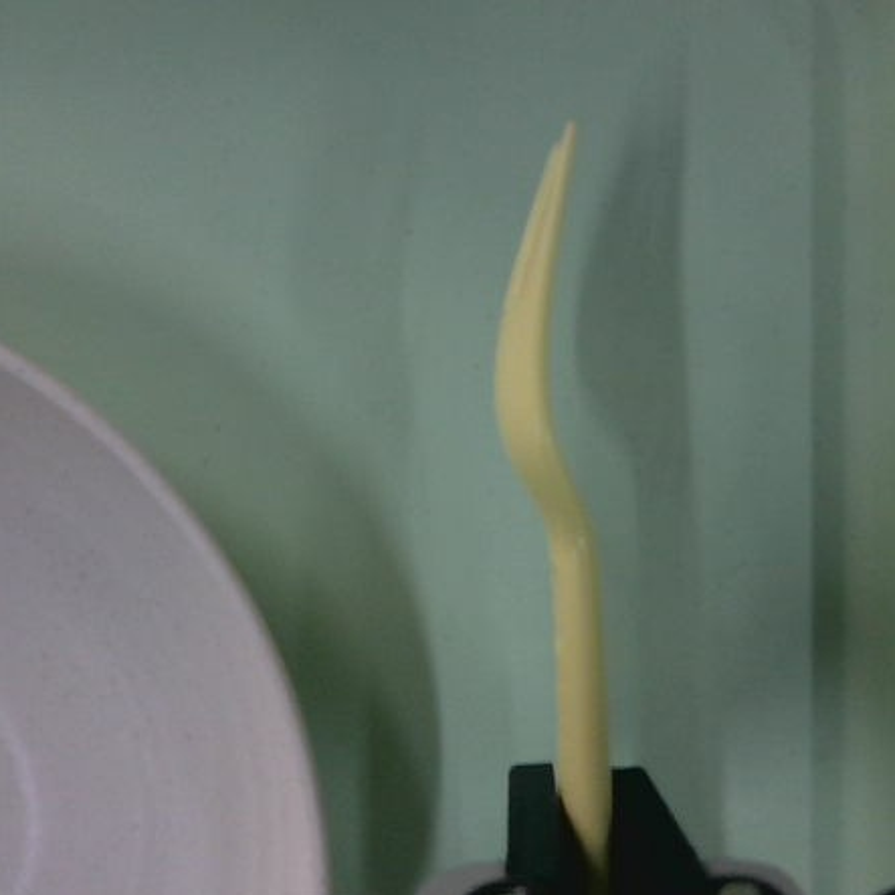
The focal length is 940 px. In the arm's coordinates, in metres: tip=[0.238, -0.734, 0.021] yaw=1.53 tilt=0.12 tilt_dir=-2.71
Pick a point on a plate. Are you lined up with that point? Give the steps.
Plate: pixel (91, 797)
Spot straight below the gripper: (584, 804)
Error right in the picture ~ -0.092 m
Error up in the picture ~ 0.002 m
Picture right, in the arm's axes = (cos(yaw), sin(yaw)) = (cos(1.53), sin(1.53)) = (0.041, 0.999)
Picture up, in the arm's axes = (-sin(yaw), cos(yaw)) = (-0.999, 0.041)
Move = error right * picture right + error up * picture up = -0.092 * (0.041, 0.999) + 0.002 * (-0.999, 0.041) = (-0.006, -0.092) m
Target = tip + move = (0.238, -0.734) + (-0.006, -0.092) = (0.232, -0.826) m
Distance to move = sqrt((-0.006)**2 + (-0.092)**2) = 0.092 m
Lined up (within 0.02 m)? 0.092 >= 0.02, so no
